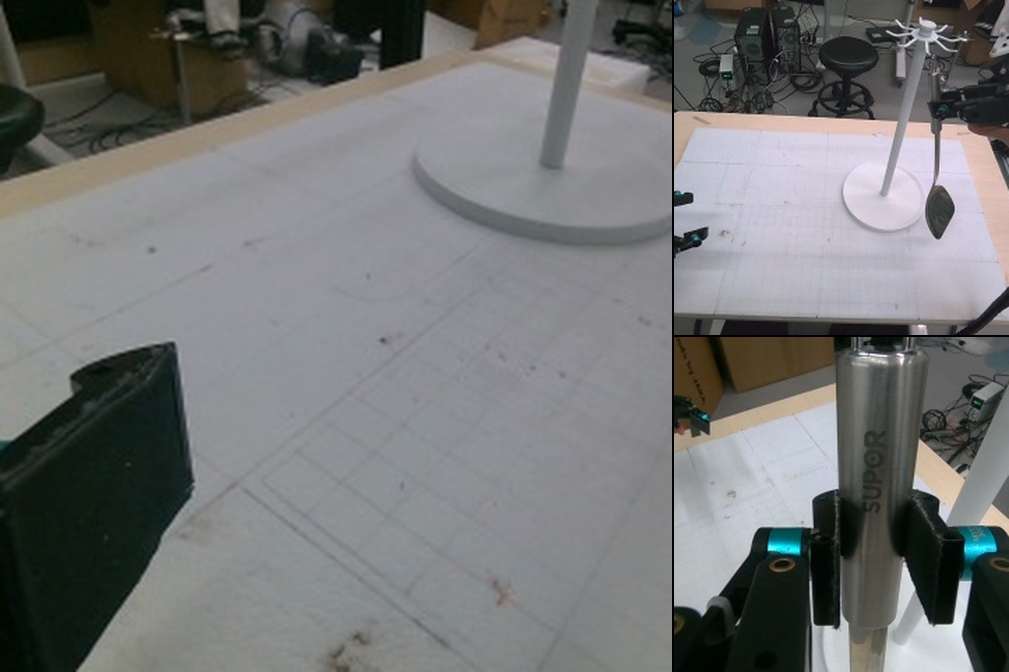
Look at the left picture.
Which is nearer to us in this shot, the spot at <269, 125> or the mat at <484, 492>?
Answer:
the mat at <484, 492>
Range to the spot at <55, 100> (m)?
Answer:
2.311 metres
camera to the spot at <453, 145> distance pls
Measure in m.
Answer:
0.478 metres
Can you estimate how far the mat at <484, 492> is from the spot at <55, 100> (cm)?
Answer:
248.9 centimetres
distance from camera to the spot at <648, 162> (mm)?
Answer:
468 millimetres
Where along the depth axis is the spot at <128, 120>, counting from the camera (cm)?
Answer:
219.7 centimetres
